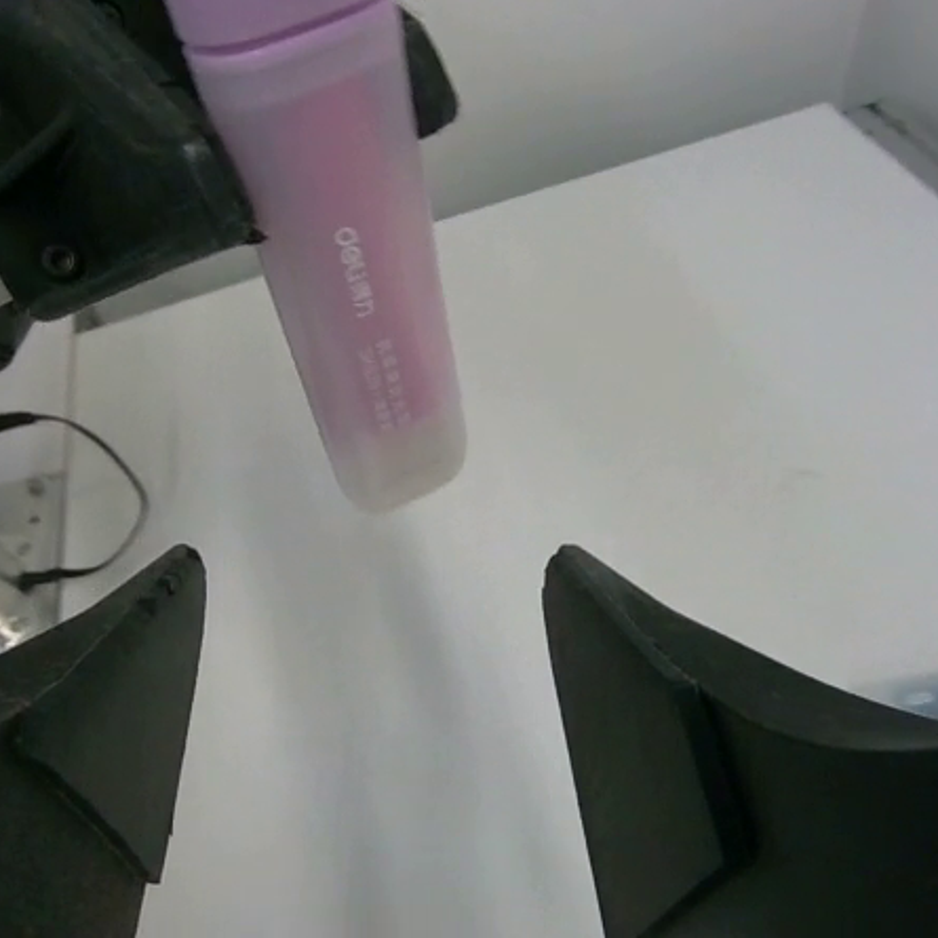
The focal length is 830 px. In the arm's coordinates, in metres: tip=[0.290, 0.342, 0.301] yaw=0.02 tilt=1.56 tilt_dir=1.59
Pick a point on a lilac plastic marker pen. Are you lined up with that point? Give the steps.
Lilac plastic marker pen: pixel (283, 11)
Spot straight below the gripper: (374, 567)
Gap right in the image ≈ 0.010 m (measured in the arm's xy plane; from this camera angle, the point appears left of the landing spot)
Gap up in the image ≈ 0.007 m
Image right, in the arm's axes = (cos(yaw), sin(yaw)) = (cos(0.02), sin(0.02)) = (1.000, 0.020)
Image up, in the arm's axes = (-sin(yaw), cos(yaw)) = (-0.020, 1.000)
Move = gap right * image right + gap up * image up = 0.010 * (1.000, 0.020) + 0.007 * (-0.020, 1.000) = (0.010, 0.007) m
New position = tip + move = (0.290, 0.342) + (0.010, 0.007) = (0.300, 0.349) m
Distance to move = sqrt(0.010^2 + 0.007^2) = 0.012 m
Lined up (within 0.02 m)? 0.012 < 0.02, so yes
